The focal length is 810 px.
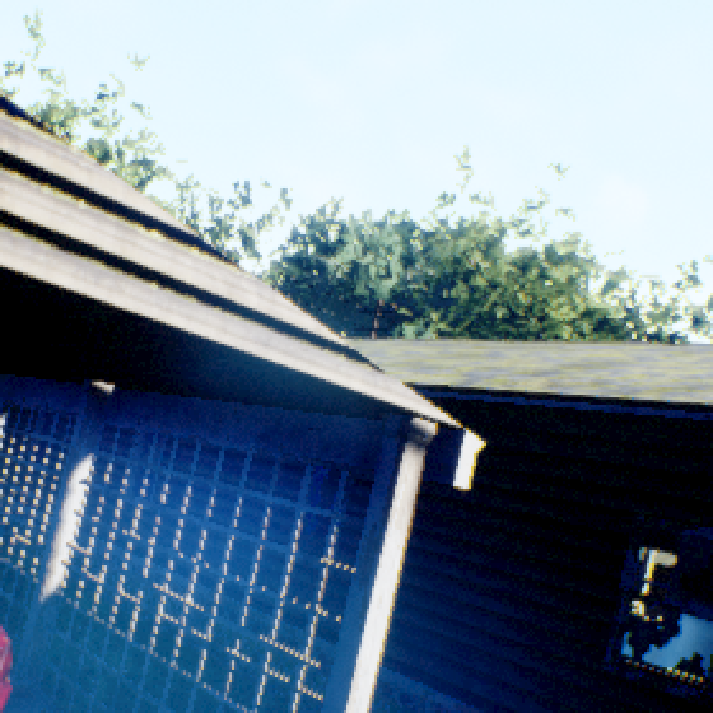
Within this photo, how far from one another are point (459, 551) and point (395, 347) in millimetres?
6665

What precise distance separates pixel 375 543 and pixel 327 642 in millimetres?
5825

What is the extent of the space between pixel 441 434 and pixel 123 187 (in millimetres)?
3035

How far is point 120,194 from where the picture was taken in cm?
393

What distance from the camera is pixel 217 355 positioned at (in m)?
4.76

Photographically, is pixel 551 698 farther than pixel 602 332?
No

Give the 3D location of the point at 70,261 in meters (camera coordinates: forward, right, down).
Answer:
(3.74, -1.36, -0.44)

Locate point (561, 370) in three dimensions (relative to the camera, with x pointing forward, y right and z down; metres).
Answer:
(10.41, 2.42, 0.23)

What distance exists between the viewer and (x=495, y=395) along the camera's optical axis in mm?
8706

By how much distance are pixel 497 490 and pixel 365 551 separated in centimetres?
447

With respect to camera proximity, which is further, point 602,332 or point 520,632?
point 602,332

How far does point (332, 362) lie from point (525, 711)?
572 centimetres

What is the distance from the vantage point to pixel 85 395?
361 inches

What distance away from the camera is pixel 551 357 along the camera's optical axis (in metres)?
12.4

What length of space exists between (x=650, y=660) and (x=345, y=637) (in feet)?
48.1

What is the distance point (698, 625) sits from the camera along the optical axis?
17568 mm

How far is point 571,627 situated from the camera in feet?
28.6

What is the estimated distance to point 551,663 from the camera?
875 cm

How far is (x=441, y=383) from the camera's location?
928 centimetres

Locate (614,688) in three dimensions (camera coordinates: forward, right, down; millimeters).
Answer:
(8245, 2508, 3323)
